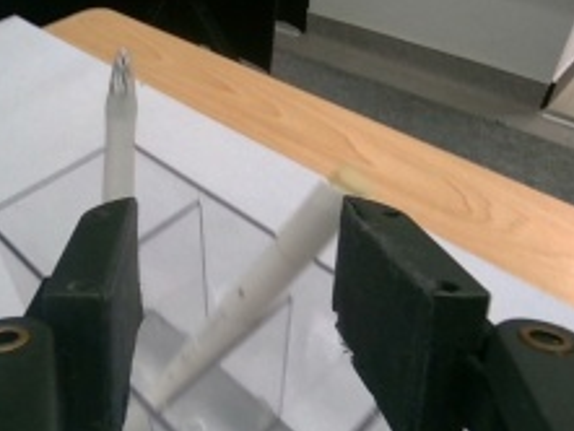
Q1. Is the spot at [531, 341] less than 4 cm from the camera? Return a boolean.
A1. false

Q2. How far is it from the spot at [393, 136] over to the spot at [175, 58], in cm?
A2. That's roughly 21.0 cm.

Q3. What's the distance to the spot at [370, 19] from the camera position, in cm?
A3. I'd estimate 176.4 cm.

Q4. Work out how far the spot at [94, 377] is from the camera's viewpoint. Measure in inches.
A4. Around 2.8 in.

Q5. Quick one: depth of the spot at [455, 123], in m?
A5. About 1.562 m from the camera.

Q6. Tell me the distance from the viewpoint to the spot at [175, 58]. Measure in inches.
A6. That's 19.7 in.

